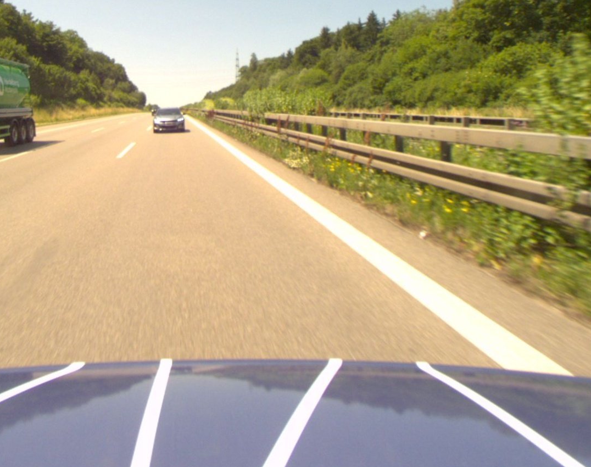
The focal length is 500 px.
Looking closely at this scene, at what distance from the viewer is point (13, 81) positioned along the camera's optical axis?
18484mm

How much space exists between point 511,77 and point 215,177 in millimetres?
47132

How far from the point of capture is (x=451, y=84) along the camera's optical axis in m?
58.9

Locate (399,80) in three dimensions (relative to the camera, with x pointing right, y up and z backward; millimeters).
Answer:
(13276, 20377, -69245)

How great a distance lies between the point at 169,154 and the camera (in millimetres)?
15750

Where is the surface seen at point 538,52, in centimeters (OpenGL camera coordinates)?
(2248, 1759, -5241)

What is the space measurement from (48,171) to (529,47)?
53.0 m

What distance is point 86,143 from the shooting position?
69.3ft

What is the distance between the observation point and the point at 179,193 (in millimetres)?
9245

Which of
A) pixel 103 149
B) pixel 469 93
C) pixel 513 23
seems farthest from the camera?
pixel 513 23

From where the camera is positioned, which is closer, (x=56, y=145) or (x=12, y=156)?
(x=12, y=156)

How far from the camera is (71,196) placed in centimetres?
891

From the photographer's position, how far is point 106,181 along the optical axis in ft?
34.7

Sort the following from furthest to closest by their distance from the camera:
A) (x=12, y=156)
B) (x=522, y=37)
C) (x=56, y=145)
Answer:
(x=522, y=37), (x=56, y=145), (x=12, y=156)

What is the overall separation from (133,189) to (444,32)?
6996 centimetres

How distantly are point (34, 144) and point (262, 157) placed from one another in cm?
1267

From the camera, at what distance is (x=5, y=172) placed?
40.1 feet

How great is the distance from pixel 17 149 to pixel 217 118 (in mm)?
16780

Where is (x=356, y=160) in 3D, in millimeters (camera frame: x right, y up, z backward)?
(958, 1284, -9112)

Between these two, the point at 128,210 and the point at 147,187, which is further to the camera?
the point at 147,187

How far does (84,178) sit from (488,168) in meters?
8.16

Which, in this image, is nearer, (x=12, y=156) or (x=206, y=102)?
(x=12, y=156)

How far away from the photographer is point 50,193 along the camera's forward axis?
29.7ft
